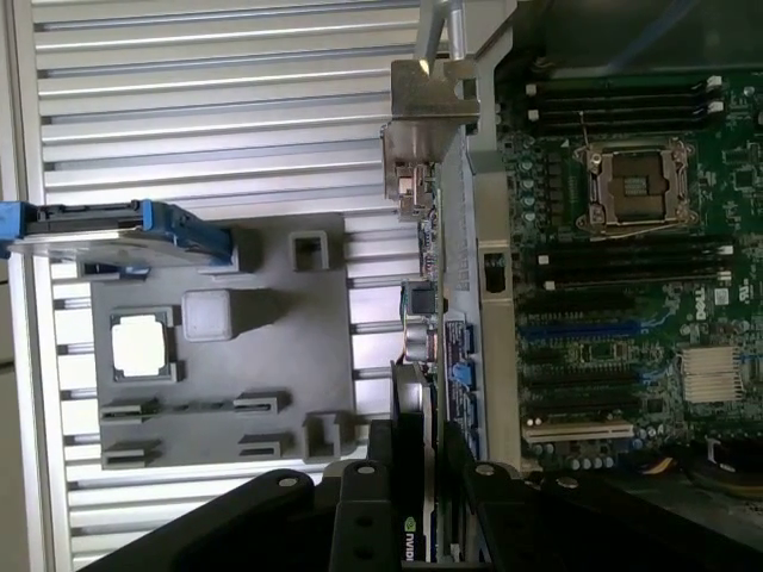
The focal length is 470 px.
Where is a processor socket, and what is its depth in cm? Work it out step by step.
Pixel: (637, 178)
Endpoints: (588, 190), (687, 186)
Apparent size = sqrt((687 - 588)^2 + (190 - 186)^2) = 99 px
True size: about 8.2 cm
Distance from the camera = focal length * true size / apparent size = 470 * 8.2 / 99 = 38.9 cm
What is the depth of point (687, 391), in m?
0.383
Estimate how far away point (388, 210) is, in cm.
40.7
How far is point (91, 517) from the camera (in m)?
0.406
